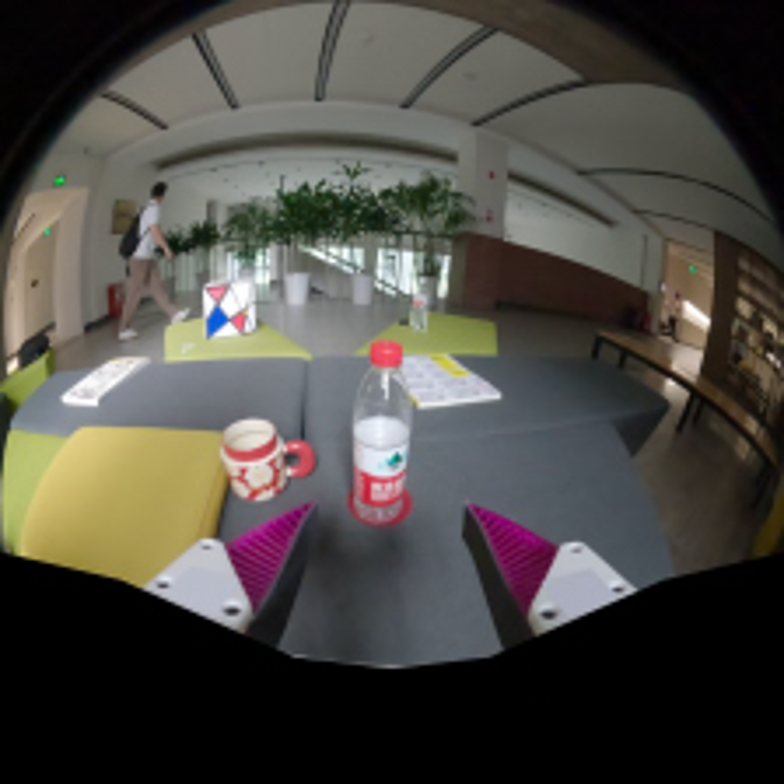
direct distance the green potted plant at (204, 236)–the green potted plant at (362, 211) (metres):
3.79
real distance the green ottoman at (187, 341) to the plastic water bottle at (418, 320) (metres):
0.99
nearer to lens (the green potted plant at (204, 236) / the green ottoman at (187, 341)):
green ottoman
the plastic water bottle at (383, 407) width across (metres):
0.06
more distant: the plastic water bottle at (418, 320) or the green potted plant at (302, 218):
green potted plant
